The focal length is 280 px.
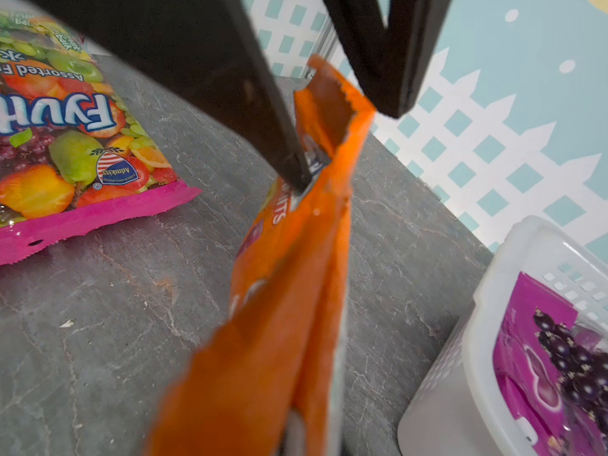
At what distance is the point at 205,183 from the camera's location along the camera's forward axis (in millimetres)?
271

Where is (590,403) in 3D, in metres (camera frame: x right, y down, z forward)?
(0.196, 0.114, 0.231)

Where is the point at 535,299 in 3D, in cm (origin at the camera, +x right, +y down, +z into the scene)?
(19.0, 5.6, 26.7)

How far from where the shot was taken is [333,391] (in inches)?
2.53

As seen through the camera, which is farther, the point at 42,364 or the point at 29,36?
the point at 29,36

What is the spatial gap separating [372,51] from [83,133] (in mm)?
226

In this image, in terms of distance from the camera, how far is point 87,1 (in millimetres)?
29

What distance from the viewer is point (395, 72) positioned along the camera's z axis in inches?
3.20

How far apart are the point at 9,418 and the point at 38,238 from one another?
8.9 centimetres

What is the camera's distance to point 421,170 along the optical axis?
550 mm

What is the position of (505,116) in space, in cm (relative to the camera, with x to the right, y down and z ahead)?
(29.2, -15.4, 45.9)

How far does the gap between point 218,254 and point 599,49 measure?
19.92 inches

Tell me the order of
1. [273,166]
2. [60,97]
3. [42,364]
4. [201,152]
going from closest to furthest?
[273,166] < [42,364] < [60,97] < [201,152]

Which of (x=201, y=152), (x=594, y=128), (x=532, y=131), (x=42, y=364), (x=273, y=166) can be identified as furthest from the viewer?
(x=532, y=131)

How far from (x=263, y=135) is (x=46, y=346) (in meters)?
0.17

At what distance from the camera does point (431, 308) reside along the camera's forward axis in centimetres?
32.2

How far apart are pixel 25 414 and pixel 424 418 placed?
213mm

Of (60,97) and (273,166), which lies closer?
(273,166)

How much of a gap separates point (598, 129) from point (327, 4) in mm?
482

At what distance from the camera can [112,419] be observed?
5.40 inches

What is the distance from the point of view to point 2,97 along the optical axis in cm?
17.2

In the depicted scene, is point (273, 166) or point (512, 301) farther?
point (512, 301)

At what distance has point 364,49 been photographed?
0.09m
